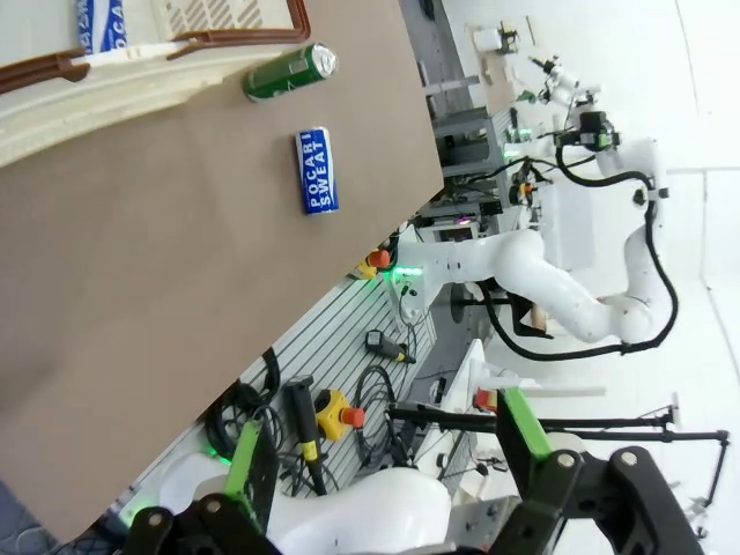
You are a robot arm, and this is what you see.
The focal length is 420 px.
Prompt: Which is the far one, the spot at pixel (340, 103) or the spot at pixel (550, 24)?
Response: It's the spot at pixel (550, 24).

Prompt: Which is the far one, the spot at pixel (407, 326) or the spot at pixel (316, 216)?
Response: It's the spot at pixel (407, 326).

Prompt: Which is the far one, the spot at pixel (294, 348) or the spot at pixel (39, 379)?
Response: It's the spot at pixel (294, 348).

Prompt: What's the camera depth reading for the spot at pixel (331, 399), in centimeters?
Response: Roughly 85.3 cm.

